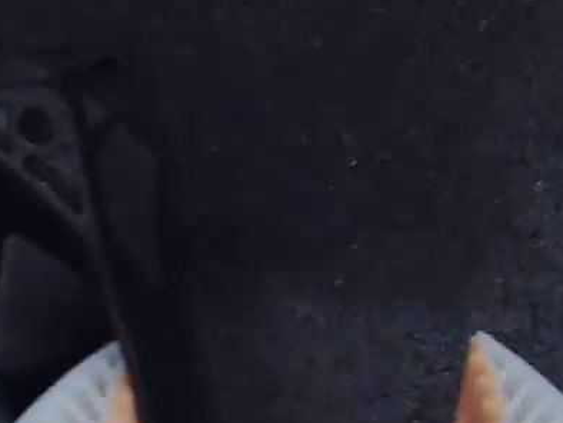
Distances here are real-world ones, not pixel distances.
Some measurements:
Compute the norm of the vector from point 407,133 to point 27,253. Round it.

6 centimetres

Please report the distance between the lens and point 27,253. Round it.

11 centimetres

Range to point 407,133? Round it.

12 centimetres

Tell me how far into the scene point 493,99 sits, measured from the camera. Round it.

11 centimetres

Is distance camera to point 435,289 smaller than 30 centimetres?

yes

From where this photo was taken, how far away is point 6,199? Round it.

10 centimetres

